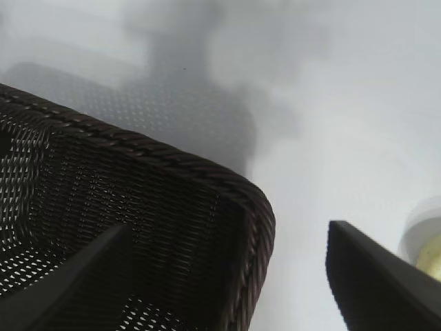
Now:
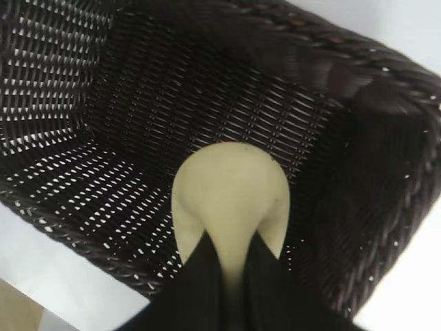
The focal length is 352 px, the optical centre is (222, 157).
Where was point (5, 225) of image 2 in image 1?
out of view
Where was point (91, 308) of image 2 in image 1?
out of view
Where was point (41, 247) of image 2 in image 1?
out of view
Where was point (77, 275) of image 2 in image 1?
out of view
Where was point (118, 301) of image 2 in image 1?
out of view
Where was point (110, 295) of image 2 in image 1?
out of view
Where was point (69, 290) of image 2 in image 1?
out of view
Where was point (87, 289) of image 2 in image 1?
out of view
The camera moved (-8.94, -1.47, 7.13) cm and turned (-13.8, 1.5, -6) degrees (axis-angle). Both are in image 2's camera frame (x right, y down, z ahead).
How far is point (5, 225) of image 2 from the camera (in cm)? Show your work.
Same point in image 1: out of view, so can't triangulate
Depth ≈ 35.3 cm
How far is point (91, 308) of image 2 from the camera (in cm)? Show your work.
Same point in image 1: out of view, so can't triangulate
Depth ≈ 34.5 cm
